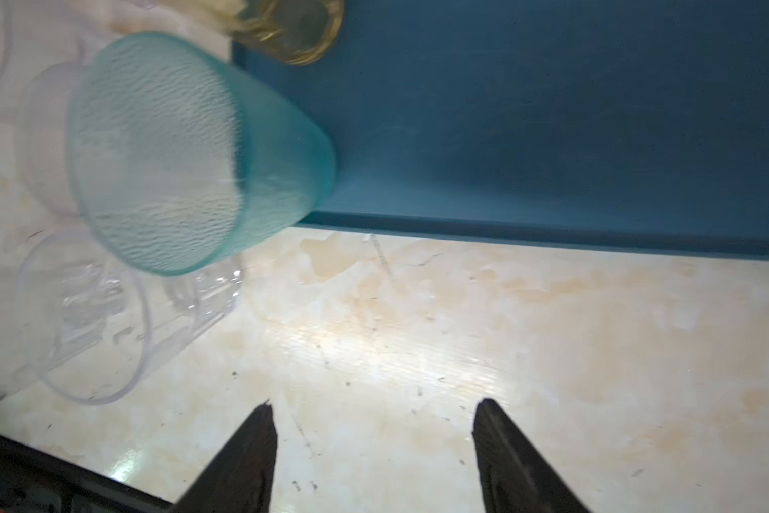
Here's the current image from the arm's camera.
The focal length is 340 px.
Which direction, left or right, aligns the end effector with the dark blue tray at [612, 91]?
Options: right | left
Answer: right
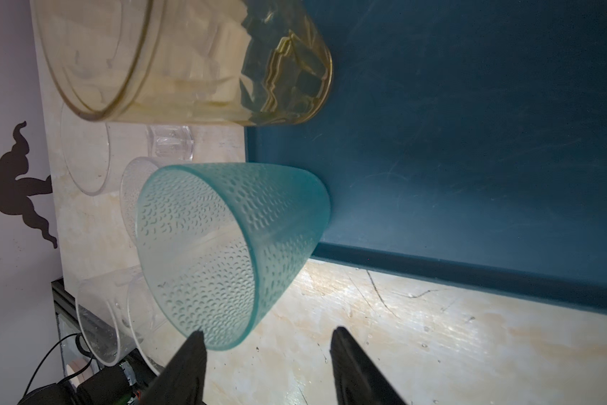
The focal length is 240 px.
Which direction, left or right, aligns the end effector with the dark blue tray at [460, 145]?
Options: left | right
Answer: right
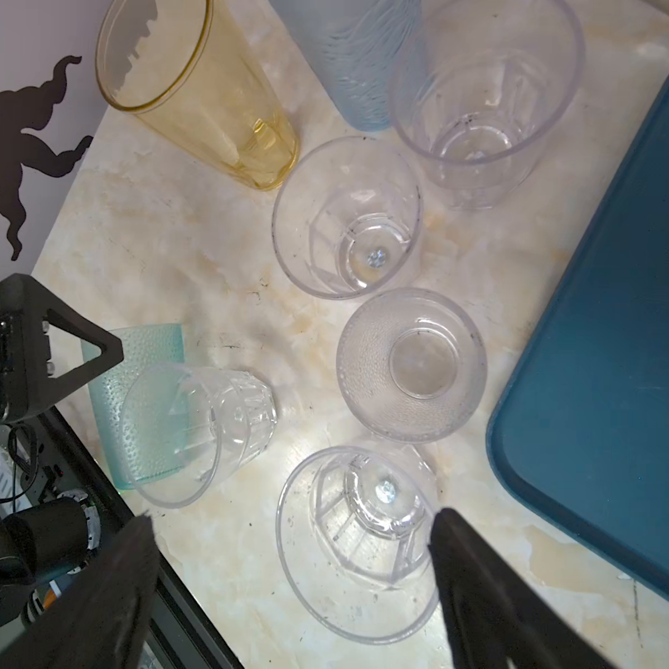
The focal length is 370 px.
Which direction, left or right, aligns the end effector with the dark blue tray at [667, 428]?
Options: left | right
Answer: right
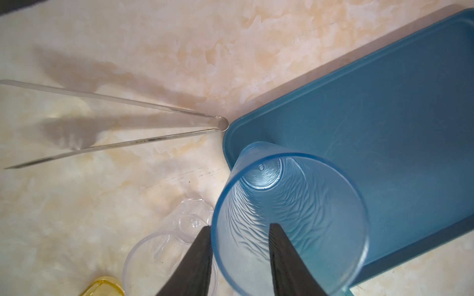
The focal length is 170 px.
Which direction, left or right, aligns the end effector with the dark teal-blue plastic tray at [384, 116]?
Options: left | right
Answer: right
